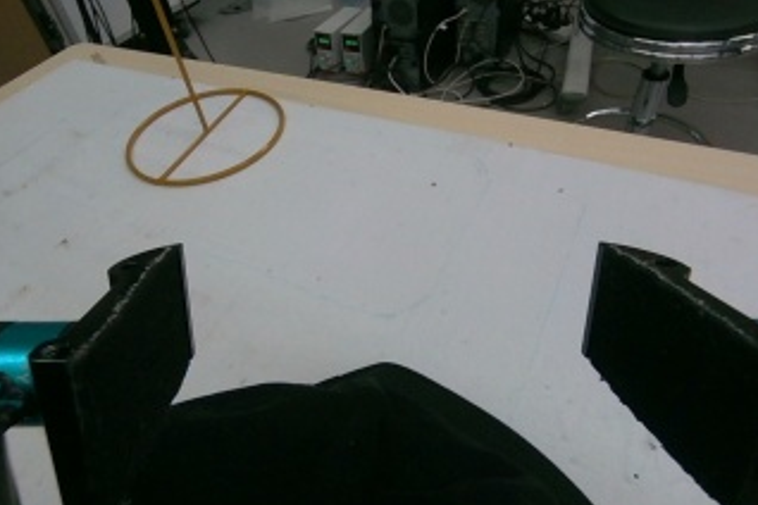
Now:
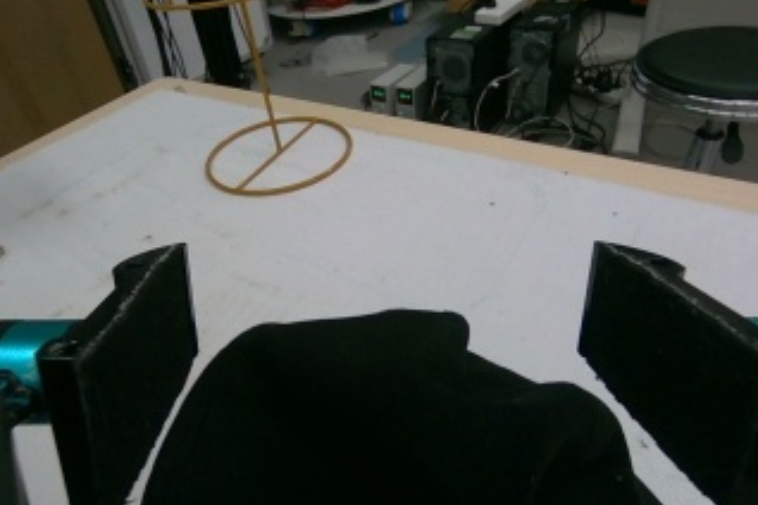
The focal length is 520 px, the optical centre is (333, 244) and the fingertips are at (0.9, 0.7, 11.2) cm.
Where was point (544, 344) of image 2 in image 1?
[488, 346]
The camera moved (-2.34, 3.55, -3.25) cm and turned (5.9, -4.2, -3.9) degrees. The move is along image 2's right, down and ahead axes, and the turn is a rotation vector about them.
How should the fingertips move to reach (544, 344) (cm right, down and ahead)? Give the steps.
In image 1: (488, 346)
Lens distortion: small
With the camera's turn undone = (488, 346) rotated by (-5.9, 4.2, 3.9) degrees = (526, 419)
Disparity in y = 419 - 344 = 75 px
Pixels from centre = 419 - 244 = 175 px
Depth = (focal length · move down - pixels from centre · move ahead) / disparity = (520 · 3.55 - 175 · (-3.25)) / 75 = (1846 - (-568.75)) / 75 = 2414.75 / 75 = 32.2 cm
Right of the camera = (x - centre x) · depth / focal length = (544 - 333) · 32.2 / 520 = 13.1 cm
Down from the camera = (y - centre y) · depth / focal length = (344 - 244) · 32.2 / 520 = 6.2 cm
From the fingertips = (right, down, depth) - fingertips = (13.1, 6.2, 32.2) - (0.9, 0.7, 11.2) = (12.2, 5.5, 21.0) cm
Would the fingertips close on that exact spot? no
